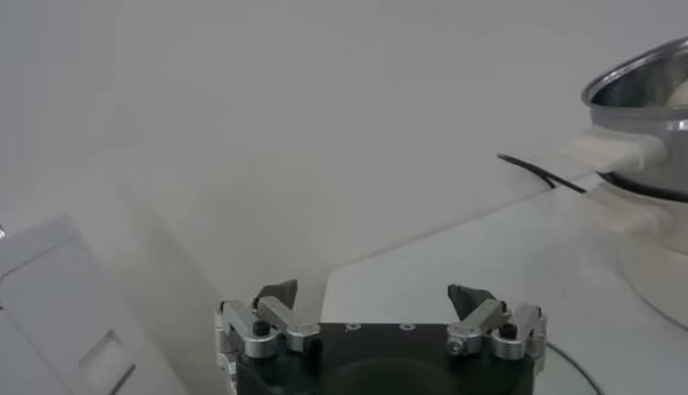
I'm checking: pixel 119,317 further than 30 cm from the camera? (Y/N)
Y
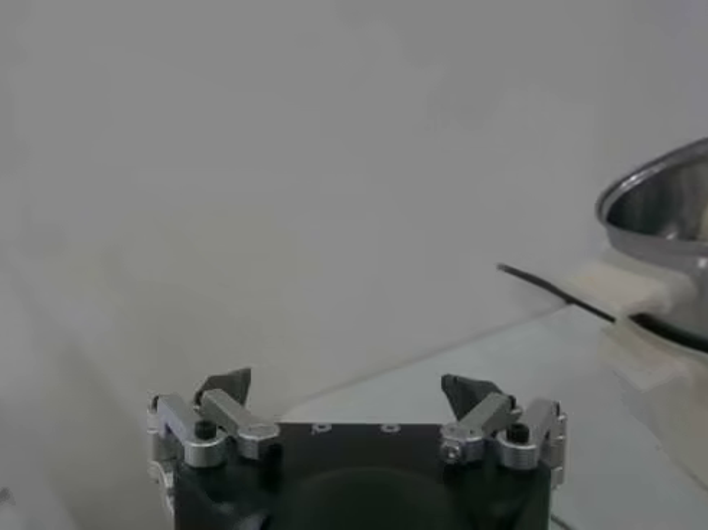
I'm checking: pixel 113,399 further than 50 cm from the camera? (Y/N)
Y
